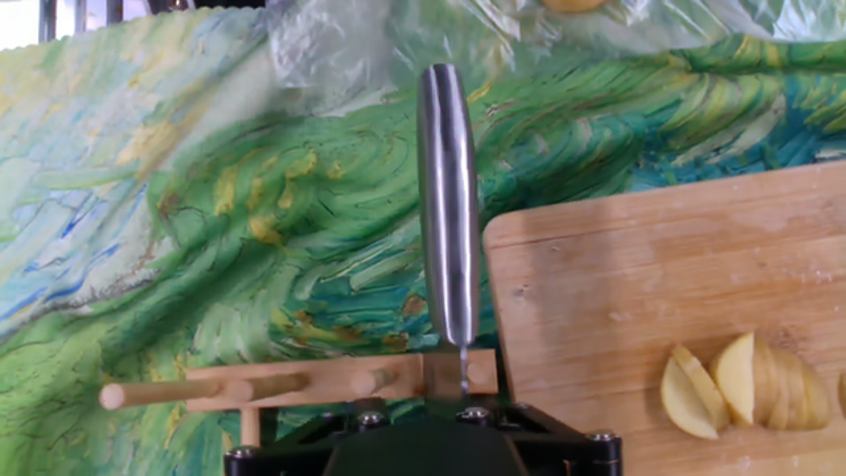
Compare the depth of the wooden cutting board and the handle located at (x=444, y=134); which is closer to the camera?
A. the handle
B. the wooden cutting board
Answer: A
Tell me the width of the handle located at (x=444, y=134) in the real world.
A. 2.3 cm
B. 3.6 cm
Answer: A
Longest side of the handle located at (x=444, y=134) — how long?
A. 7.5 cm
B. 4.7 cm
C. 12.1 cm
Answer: C
